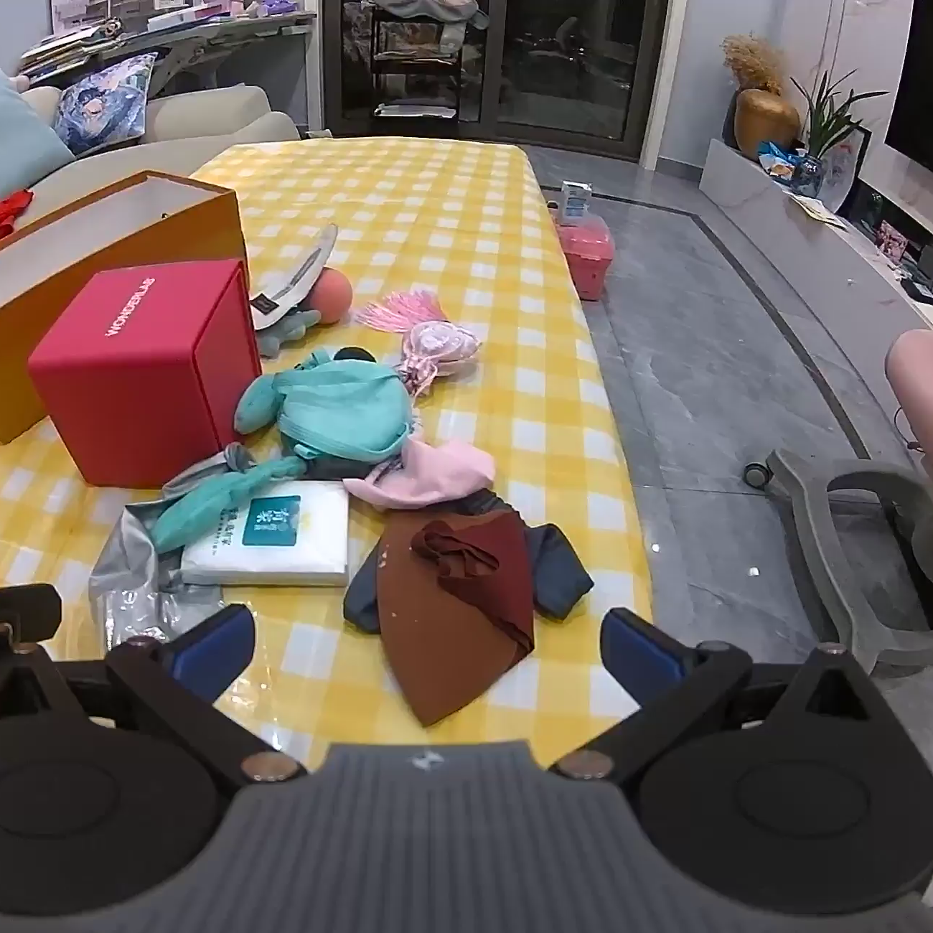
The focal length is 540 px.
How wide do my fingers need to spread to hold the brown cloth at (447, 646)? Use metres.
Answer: approx. 0.08 metres
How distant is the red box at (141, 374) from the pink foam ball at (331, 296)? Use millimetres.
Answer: approx. 221 millimetres
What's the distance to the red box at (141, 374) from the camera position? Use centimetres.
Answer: approx. 27 centimetres
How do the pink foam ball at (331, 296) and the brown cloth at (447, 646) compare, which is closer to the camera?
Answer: the brown cloth
